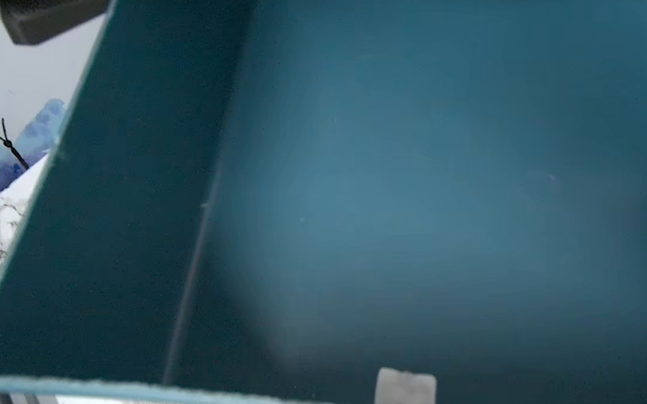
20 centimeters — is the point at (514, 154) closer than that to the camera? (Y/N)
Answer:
Y
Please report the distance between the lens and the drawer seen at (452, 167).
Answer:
13.5 centimeters
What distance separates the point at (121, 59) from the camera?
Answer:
12.9 centimeters
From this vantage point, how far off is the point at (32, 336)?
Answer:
10.6 centimeters
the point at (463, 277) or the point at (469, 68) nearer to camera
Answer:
The point at (463, 277)
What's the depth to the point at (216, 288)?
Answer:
14.8 centimeters
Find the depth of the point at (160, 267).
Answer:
14.0 centimeters
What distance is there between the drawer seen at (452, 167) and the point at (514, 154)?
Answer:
2.1 centimeters
